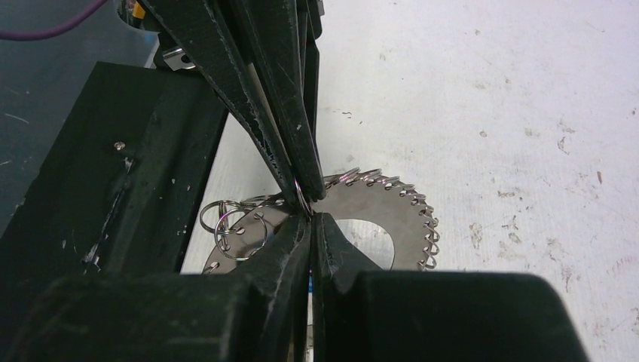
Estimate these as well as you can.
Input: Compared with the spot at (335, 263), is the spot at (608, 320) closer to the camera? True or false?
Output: false
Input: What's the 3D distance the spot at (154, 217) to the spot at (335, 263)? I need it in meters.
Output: 0.217m
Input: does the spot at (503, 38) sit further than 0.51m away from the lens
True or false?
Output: false
